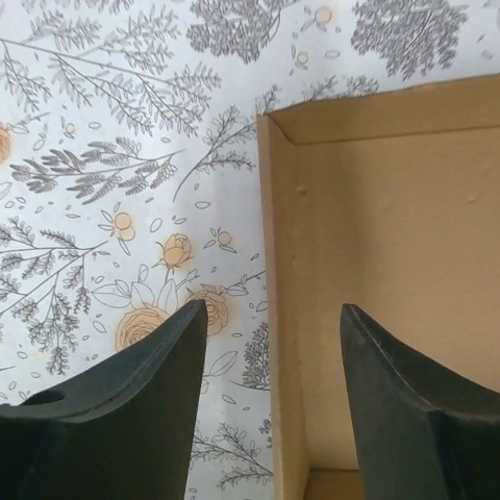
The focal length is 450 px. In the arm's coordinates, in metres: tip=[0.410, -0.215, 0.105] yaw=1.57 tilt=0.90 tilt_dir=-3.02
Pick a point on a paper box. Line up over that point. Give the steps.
Paper box: pixel (493, 205)
Where the gripper would land: (307, 292)
Offset right in the picture ≈ 0.097 m
Offset up in the picture ≈ 0.046 m
Picture right, in the arm's axes = (cos(yaw), sin(yaw)) = (cos(1.57), sin(1.57)) = (0.001, 1.000)
Picture up, in the arm's axes = (-sin(yaw), cos(yaw)) = (-1.000, 0.001)
Move = offset right × picture right + offset up × picture up = 0.097 × (0.001, 1.000) + 0.046 × (-1.000, 0.001) = (-0.046, 0.097) m
Goal = tip + move = (0.410, -0.215) + (-0.046, 0.097) = (0.364, -0.118) m
Length of the move = √((-0.046)² + 0.097²) = 0.107 m
Already lined up (within 0.02 m)? 0.107 ≥ 0.02, so no
